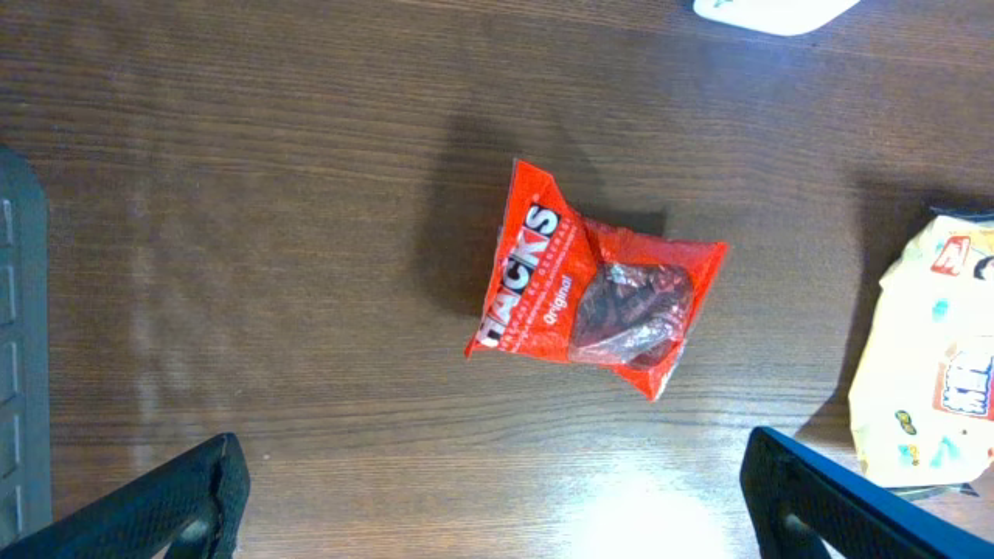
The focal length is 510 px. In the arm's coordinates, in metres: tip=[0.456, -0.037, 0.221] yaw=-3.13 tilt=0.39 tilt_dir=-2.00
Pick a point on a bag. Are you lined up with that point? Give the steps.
Bag: at (598, 288)
Going straight down, the gripper lands at: (434, 296)
Gap right in the picture ≈ 0.097 m
Gap up in the picture ≈ 0.009 m
Picture right, in the arm's axes = (cos(yaw), sin(yaw)) = (cos(-3.13), sin(-3.13)) = (-1.000, -0.012)
Picture up, in the arm's axes = (-sin(yaw), cos(yaw)) = (0.012, -1.000)
Move = gap right × picture right + gap up × picture up = 0.097 × (-1.000, -0.012) + 0.009 × (0.012, -1.000) = (-0.097, -0.010) m
Goal = tip + move = (0.456, -0.037) + (-0.097, -0.010) = (0.359, -0.047) m
Distance to move = √((-0.097)² + (-0.010)²) = 0.098 m
Lined up (within 0.02 m)? 0.098 ≥ 0.02, so no
